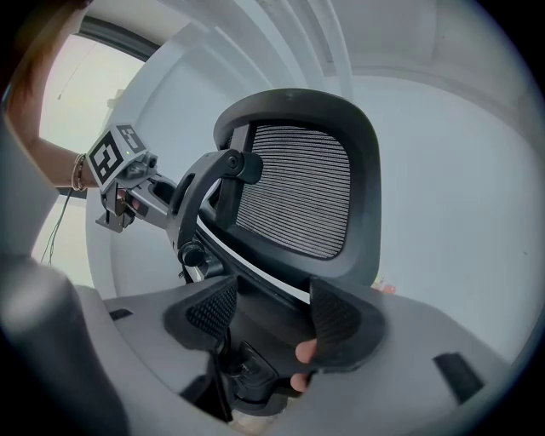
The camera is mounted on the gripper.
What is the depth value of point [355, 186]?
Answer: The distance from the camera to point [355, 186] is 9.9 cm.
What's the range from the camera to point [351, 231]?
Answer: The camera sees point [351, 231] at a depth of 9.9 cm.
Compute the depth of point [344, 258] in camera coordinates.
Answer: The depth at point [344, 258] is 9.6 cm.
